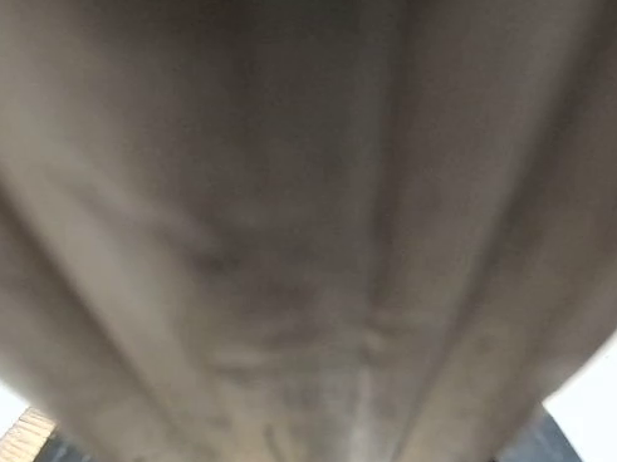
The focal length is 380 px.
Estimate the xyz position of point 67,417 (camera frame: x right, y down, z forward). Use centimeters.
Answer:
(-3.2, 2.4, 4.6)

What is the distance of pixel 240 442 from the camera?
5.2 centimetres

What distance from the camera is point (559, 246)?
5.0 cm

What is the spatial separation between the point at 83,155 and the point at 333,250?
0.036 meters

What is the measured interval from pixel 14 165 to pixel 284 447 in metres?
0.055

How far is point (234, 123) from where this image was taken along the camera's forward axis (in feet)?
0.159

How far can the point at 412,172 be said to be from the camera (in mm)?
49

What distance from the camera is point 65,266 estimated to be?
0.171 feet

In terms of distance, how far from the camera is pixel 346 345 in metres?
0.050

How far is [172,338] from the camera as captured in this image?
50 millimetres

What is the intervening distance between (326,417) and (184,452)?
22 mm

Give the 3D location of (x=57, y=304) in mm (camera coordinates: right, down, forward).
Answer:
(-36, 11, 53)

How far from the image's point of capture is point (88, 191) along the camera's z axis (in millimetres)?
52

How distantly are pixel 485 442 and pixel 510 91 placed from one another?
0.044 metres

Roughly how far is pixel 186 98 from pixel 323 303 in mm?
31

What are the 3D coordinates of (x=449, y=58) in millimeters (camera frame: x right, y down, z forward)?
(16, -20, 48)

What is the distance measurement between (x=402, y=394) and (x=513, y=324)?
0.66 inches

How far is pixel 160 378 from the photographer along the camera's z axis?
0.050 metres
